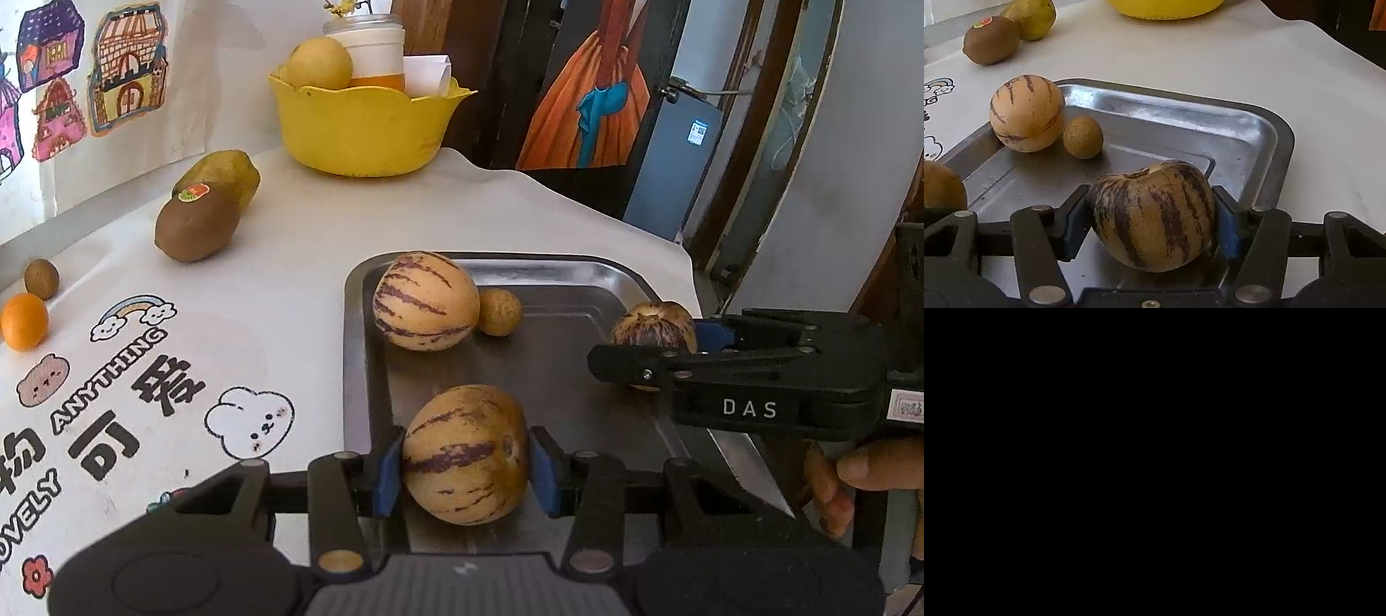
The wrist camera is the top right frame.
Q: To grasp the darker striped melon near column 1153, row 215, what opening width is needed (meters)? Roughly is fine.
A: 0.04 meters, roughly.
